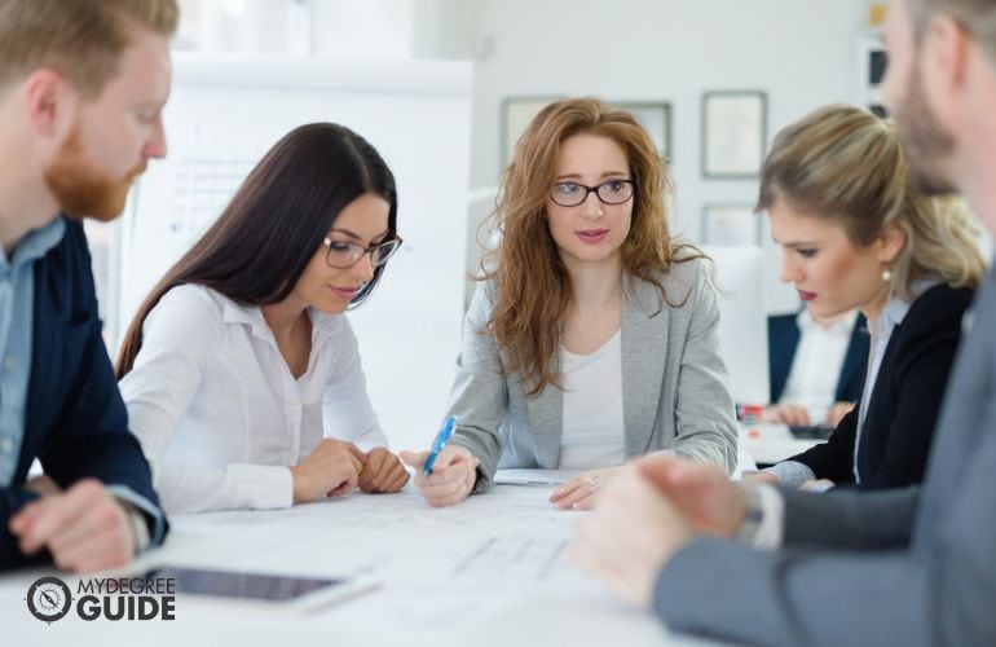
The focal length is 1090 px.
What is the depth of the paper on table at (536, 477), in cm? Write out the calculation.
Edge pixels: (495, 473), (577, 475)
True size ~ 15.1 cm
Apparent size = sqrt((577 - 495)**2 + (475 - 473)**2) = 82 px
Distance from the camera = focal length * true size / apparent size = 1090 * 15.1 / 82 = 200.7 cm
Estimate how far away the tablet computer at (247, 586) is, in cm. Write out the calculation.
Edge pixels: (144, 576), (365, 593)
True size ~ 21.6 cm
Apparent size = sqrt((365 - 144)**2 + (593 - 576)**2) = 222 px
Distance from the camera = focal length * true size / apparent size = 1090 * 21.6 / 222 = 106.1 cm
